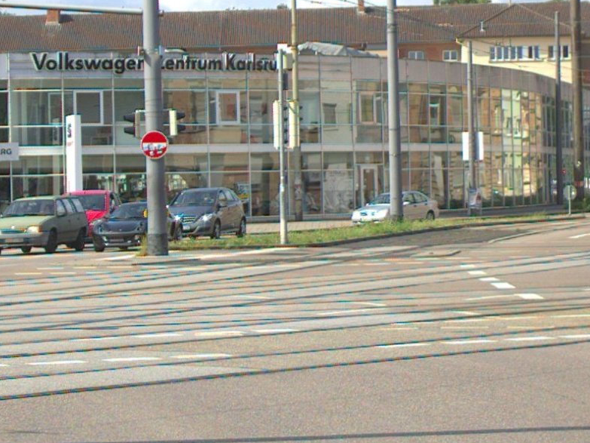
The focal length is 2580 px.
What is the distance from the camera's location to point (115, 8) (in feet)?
187

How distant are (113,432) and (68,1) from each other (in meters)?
41.3

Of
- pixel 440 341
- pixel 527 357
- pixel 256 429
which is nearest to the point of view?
pixel 256 429

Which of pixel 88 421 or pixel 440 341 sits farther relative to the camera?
pixel 440 341

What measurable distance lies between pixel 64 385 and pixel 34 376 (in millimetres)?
1125

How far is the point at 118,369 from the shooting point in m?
22.0

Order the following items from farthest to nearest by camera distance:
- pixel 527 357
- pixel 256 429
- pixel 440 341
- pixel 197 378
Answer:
pixel 440 341 > pixel 527 357 > pixel 197 378 > pixel 256 429

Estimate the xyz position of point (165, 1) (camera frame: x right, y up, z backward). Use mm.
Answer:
(-2853, 4799, -56665)

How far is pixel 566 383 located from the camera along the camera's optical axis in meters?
20.4

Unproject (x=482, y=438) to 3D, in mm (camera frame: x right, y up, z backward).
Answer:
(1199, -1375, -16563)

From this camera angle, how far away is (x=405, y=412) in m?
18.2

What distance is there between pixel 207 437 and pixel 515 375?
17.2 feet

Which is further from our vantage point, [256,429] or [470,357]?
[470,357]

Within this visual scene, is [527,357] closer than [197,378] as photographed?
No

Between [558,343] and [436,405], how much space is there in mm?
6034

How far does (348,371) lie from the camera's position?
2146 centimetres

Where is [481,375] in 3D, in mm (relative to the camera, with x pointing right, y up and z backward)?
(1527, -1244, -21156)

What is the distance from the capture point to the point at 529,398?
19.2 m

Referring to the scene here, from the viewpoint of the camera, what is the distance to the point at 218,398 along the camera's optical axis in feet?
62.9

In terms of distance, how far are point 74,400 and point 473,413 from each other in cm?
295

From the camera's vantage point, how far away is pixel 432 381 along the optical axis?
809 inches

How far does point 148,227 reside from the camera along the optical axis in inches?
2469

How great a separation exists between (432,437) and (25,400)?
12.2 ft
